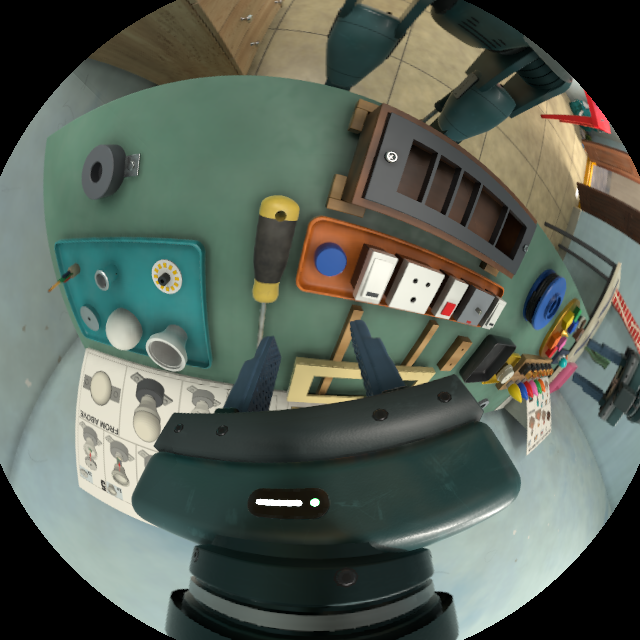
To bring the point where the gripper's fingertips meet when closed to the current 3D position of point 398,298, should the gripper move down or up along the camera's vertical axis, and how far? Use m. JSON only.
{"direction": "up", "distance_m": 0.036}

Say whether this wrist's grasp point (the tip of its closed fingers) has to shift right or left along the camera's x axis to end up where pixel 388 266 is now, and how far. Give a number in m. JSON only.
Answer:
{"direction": "right", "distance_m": 0.064}

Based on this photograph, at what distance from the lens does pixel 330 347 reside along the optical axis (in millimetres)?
278

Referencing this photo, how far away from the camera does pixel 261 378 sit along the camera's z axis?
4.22 inches

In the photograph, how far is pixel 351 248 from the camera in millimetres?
195

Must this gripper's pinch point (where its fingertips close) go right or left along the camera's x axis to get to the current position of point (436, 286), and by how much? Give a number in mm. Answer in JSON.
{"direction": "right", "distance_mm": 123}

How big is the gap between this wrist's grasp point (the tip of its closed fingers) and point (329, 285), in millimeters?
84

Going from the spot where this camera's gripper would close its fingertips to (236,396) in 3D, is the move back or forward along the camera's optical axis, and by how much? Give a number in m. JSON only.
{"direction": "back", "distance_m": 0.060}

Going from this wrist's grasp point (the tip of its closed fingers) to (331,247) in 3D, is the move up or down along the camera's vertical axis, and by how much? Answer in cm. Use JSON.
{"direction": "up", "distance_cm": 7.8}

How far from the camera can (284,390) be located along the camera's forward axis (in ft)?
1.08

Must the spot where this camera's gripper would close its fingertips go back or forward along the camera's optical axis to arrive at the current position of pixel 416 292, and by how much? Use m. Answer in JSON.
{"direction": "forward", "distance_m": 0.041}

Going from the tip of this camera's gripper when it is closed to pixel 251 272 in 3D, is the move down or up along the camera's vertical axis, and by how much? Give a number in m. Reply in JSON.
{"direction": "up", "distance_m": 0.063}

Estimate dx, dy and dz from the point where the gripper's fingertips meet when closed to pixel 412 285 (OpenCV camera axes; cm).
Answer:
(9.3, -4.8, 3.6)

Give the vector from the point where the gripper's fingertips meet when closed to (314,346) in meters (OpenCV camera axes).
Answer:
(-0.003, 0.020, 0.122)

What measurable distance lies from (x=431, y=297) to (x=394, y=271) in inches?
1.91

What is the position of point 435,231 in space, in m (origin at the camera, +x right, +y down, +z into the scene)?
(0.098, -0.075, 0.149)

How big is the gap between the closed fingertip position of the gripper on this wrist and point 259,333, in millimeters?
108

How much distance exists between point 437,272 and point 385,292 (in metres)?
0.06

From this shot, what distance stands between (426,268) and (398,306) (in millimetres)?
47

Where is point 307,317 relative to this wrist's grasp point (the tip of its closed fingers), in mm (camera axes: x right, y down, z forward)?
(-10, -18, 93)
